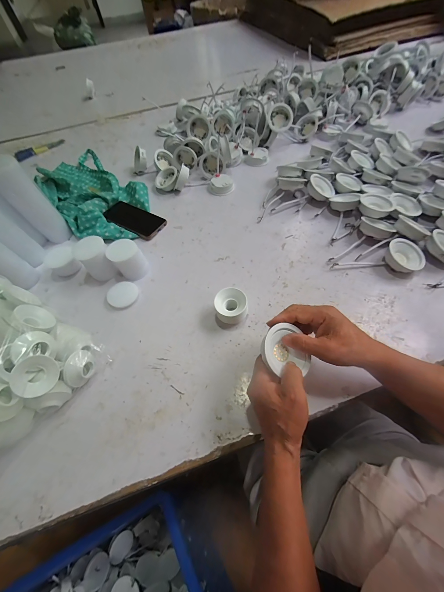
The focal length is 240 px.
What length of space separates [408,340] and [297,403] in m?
0.272

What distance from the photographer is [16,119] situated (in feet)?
3.717

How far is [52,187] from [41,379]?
0.611 meters

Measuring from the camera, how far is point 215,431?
0.359 meters

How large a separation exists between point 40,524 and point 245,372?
332 millimetres

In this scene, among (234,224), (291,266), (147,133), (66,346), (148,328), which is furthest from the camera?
(147,133)

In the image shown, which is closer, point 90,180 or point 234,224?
point 234,224

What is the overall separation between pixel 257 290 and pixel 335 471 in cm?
31.9

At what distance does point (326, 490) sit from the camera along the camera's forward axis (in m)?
0.362

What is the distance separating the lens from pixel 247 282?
1.634 feet

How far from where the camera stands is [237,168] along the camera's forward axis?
72.5 cm

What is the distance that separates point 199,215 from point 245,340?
0.358m

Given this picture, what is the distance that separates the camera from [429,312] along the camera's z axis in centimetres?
43.1

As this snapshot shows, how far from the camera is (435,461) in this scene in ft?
1.229

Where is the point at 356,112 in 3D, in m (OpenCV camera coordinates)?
(0.423, -0.580, 0.769)

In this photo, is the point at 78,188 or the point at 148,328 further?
the point at 78,188

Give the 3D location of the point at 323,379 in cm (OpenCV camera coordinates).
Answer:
(15.9, 13.1, 38.3)

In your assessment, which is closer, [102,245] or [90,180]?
[102,245]

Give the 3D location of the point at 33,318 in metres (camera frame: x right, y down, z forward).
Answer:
(-0.310, 0.036, 0.402)

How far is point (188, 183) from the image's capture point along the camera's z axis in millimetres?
698

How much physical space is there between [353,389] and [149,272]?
1.431 ft

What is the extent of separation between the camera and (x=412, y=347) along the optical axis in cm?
40.2

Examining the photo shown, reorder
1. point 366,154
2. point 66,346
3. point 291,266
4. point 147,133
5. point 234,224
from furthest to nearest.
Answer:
point 147,133 > point 366,154 > point 234,224 > point 291,266 > point 66,346
